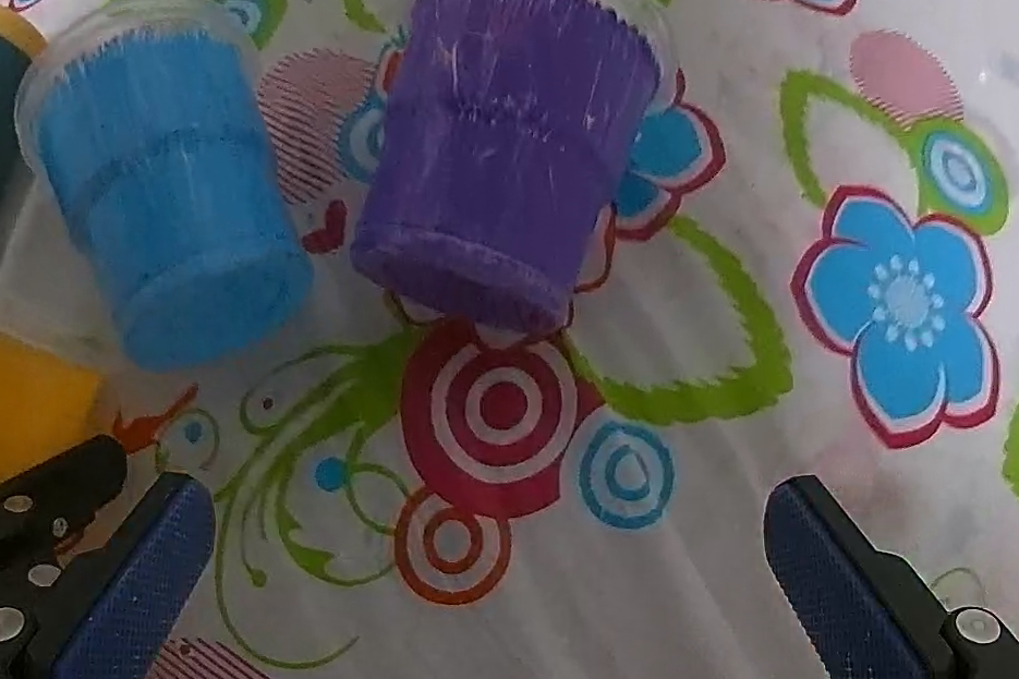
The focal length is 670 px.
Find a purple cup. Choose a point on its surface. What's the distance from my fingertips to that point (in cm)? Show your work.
Where the fingertips would meet: at (493, 474), depth ≈ 12.9 cm
Purple cup: at (510, 140), depth ≈ 14.0 cm
Forward = object depth - fingertip depth = 14.0 - 12.9 = 1.1 cm
Right of the fingertips ≈ 0.4 cm
Down from the fingertips ≈ -6.8 cm
Total distance = √(forward² + right² + down²) = √(1.1² + 0.4² + (-6.8)²) = 6.9 cm
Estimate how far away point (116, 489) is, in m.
0.16
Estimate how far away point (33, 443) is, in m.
0.14
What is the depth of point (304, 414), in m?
0.17
